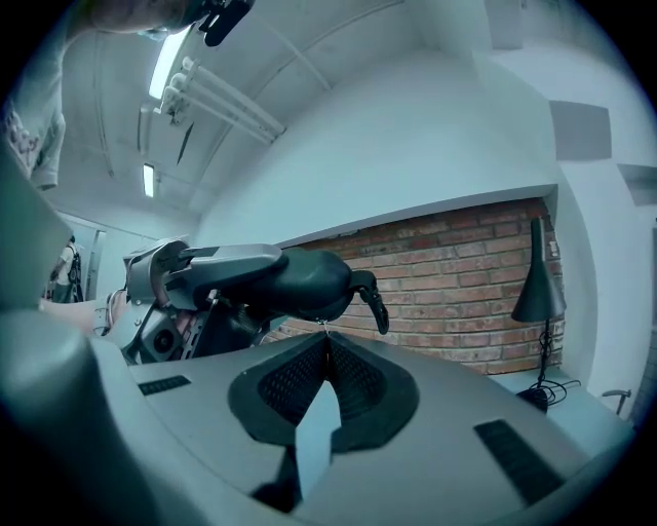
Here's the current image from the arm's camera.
Judge whether the spot at pixel <237, 184> lies more than 300 cm away from the camera. Answer in JSON. -> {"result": false}
In this picture, how far from the camera is the spot at pixel <345, 355>, in centimeters? No need to be exact. Answer in JSON. -> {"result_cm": 9}
the camera and the spot at pixel <321, 168> less than 160 cm apart? Answer in JSON. -> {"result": true}
